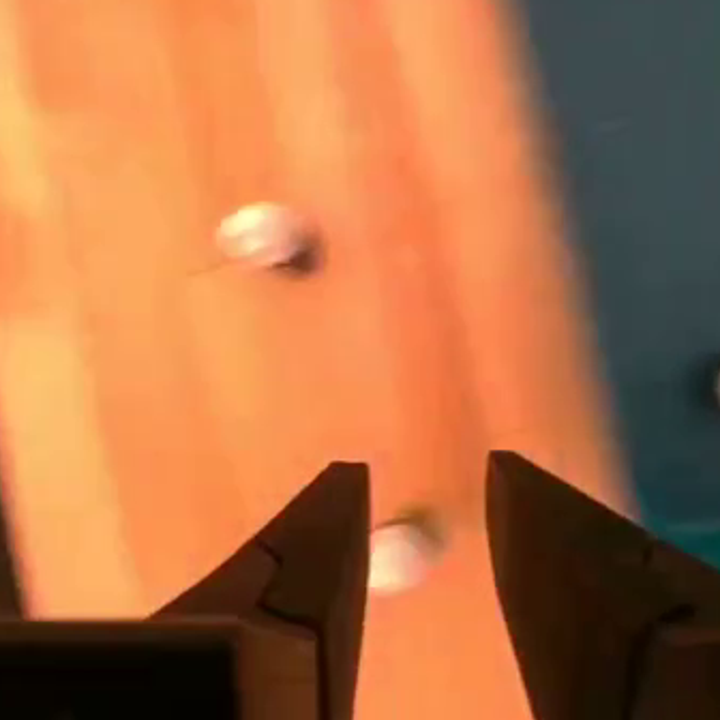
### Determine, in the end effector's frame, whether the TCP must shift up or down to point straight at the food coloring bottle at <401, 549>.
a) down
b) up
a

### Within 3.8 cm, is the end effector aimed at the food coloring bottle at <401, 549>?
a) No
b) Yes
a

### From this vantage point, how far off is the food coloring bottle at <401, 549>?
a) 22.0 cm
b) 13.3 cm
a

